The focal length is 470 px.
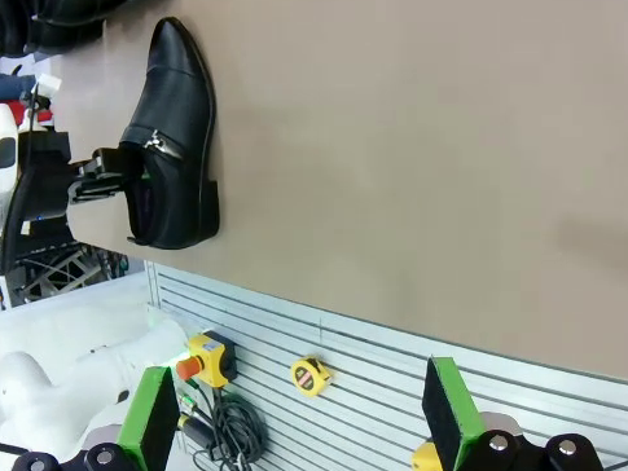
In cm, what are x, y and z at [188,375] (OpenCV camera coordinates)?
(-22.4, 25.2, 79.4)

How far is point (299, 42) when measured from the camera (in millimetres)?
412

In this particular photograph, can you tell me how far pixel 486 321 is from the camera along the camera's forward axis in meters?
0.350

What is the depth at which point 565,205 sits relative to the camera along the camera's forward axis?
0.290 m

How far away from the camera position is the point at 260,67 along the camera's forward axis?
0.452 m

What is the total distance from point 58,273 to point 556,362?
3999 mm

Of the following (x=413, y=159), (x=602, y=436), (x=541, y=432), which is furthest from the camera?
(x=541, y=432)

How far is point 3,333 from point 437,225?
1772mm

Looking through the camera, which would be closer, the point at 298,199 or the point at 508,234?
the point at 508,234

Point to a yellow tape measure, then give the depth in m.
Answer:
[311,374], 0.679 m

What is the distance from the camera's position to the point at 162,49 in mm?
498

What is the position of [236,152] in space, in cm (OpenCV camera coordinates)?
(-8.5, -9.2, 50.5)

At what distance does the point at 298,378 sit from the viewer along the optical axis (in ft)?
2.295

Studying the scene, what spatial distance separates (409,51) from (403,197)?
118 mm

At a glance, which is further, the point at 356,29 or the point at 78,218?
the point at 78,218

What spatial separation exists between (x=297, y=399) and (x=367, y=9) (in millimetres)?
608

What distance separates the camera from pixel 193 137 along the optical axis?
49.4cm

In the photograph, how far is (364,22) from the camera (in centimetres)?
36.3
